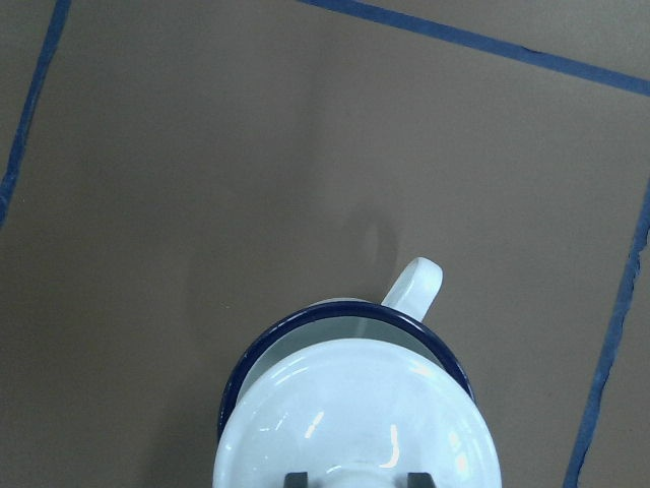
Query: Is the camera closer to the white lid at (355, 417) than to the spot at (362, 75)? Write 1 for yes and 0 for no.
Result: 1
